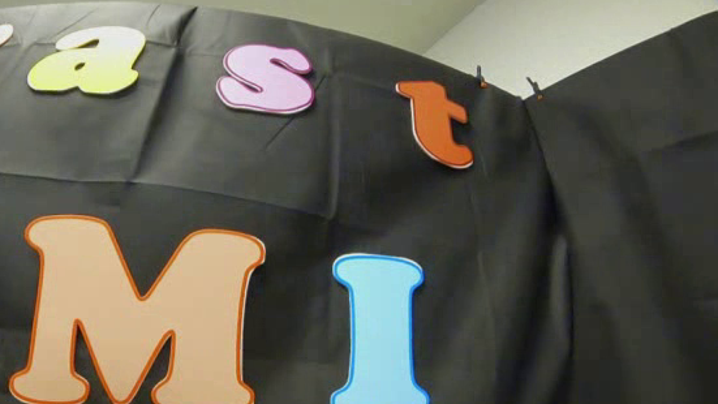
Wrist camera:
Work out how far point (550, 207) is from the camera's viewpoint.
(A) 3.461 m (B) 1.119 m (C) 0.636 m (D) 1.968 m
(B)

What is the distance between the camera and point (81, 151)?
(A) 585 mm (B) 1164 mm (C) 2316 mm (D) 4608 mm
(A)

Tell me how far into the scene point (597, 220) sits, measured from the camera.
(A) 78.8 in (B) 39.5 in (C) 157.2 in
(B)

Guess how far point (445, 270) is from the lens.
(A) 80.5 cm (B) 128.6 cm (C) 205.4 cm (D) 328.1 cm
(A)

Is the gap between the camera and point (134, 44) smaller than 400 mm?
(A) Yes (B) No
(B)

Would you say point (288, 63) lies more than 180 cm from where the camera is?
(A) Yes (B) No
(B)

